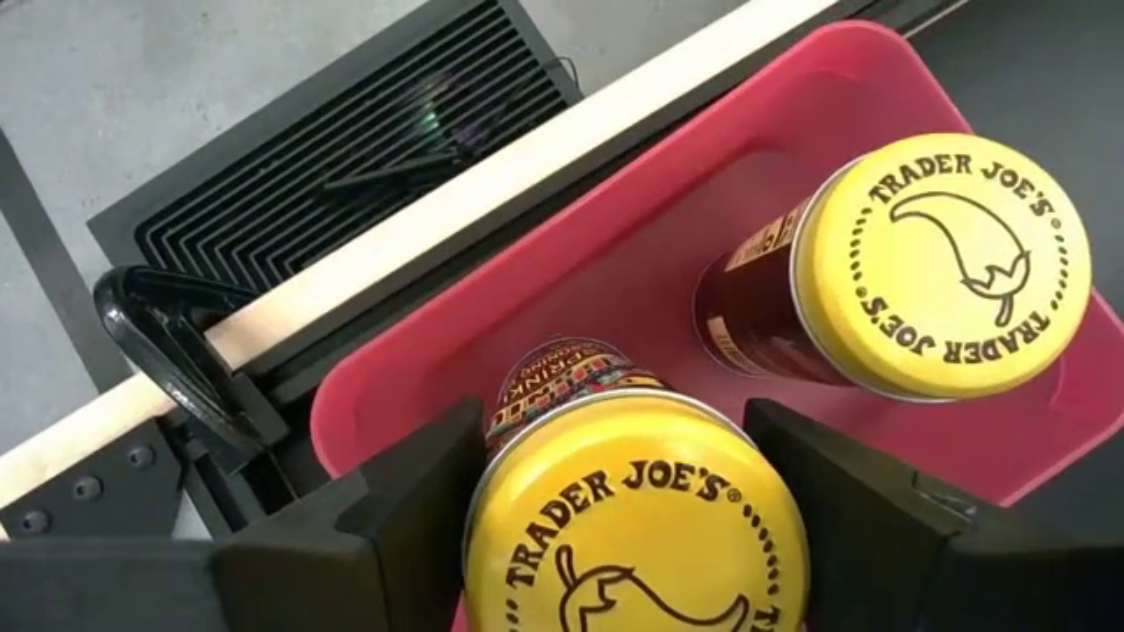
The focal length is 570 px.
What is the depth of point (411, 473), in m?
0.073
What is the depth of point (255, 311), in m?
0.211
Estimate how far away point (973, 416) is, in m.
0.175
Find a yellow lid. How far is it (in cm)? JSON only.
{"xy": [942, 274], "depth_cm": 9.9}
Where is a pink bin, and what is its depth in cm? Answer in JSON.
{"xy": [590, 280], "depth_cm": 21.0}
